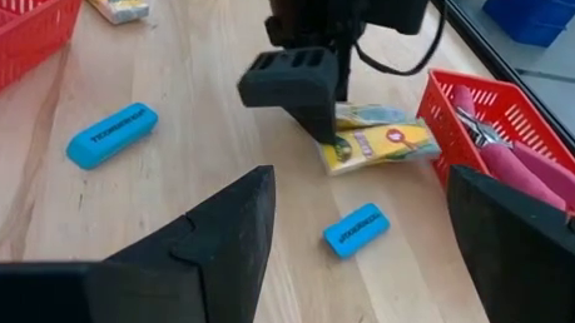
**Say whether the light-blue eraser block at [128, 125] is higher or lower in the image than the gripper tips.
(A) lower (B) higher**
(B) higher

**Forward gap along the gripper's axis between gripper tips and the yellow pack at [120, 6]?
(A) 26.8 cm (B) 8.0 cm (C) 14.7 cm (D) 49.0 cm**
(A) 26.8 cm

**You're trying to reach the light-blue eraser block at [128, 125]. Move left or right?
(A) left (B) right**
(A) left

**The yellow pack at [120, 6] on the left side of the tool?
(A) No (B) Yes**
(B) Yes

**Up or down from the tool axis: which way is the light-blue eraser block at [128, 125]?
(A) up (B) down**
(B) down

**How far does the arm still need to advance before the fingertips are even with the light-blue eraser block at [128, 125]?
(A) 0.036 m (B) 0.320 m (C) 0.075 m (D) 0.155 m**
(D) 0.155 m

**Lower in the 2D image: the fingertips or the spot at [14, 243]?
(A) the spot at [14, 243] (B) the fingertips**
(A) the spot at [14, 243]

